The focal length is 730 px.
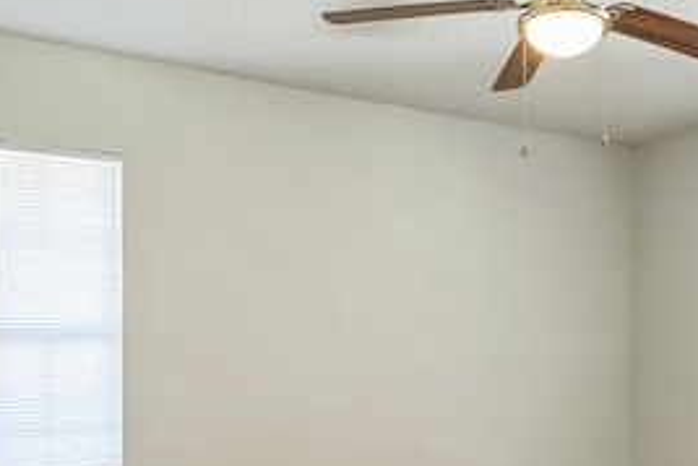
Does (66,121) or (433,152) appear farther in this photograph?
(433,152)

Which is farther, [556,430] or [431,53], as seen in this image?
[556,430]

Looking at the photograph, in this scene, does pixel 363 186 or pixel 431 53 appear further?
pixel 363 186

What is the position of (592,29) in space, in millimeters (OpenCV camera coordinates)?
(589, -484, 1756)

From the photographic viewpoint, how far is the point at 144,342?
3133 millimetres

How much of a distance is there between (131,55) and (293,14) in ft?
2.80

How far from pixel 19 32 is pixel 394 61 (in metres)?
1.33

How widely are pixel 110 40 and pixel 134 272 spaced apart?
2.81ft

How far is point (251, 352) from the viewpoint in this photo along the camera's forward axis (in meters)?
3.28

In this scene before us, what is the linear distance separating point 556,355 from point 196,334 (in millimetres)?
1871

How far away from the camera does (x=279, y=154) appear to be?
11.3 ft

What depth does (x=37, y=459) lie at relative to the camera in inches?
118

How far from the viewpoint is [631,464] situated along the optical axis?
155 inches

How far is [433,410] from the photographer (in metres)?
3.56

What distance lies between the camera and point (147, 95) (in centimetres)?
328

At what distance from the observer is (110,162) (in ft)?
10.5

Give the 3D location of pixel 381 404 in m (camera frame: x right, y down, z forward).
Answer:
(0.16, 0.82, 3.47)

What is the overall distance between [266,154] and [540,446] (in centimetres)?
203

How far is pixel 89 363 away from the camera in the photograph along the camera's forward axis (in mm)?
3079

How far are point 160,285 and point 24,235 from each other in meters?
0.48

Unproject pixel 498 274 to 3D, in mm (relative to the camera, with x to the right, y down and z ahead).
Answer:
(794, 219, 3794)
